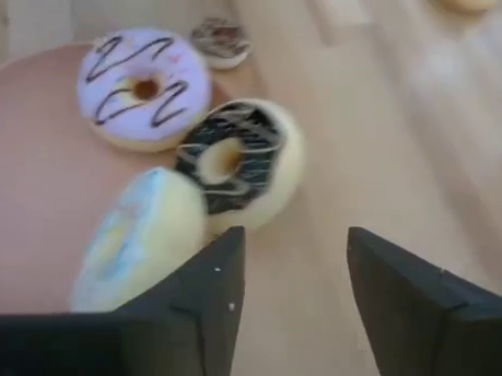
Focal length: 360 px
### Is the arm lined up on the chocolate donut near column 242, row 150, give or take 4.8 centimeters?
yep

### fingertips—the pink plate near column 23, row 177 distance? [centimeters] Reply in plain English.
roughly 19.8 centimeters

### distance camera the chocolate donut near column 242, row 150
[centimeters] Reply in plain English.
19.5 centimeters.

